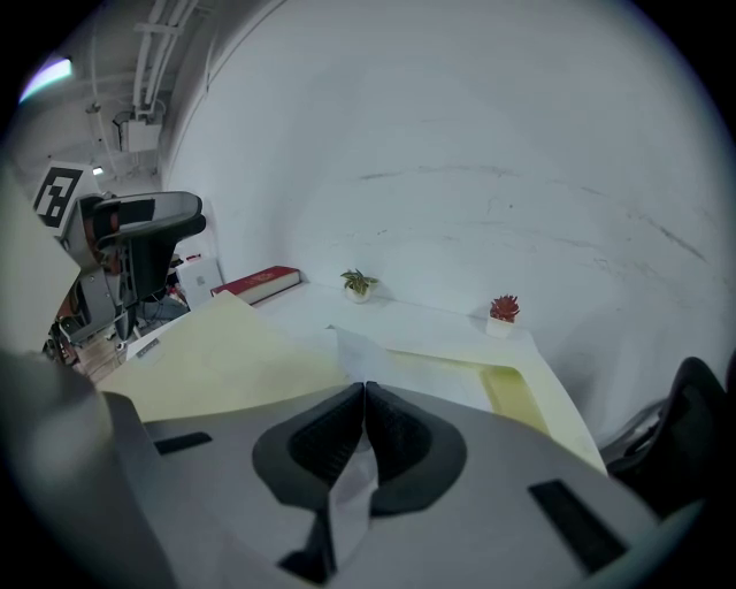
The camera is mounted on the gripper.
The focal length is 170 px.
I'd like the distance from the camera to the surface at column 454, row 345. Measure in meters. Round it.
0.30 m.
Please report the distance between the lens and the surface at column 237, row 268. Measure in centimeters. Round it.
86 cm.
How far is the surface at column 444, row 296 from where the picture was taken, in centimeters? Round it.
38 cm.
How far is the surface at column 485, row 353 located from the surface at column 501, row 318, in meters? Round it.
0.07 m.
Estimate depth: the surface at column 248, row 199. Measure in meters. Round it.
0.59 m.
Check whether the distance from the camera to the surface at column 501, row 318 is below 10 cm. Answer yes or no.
No.
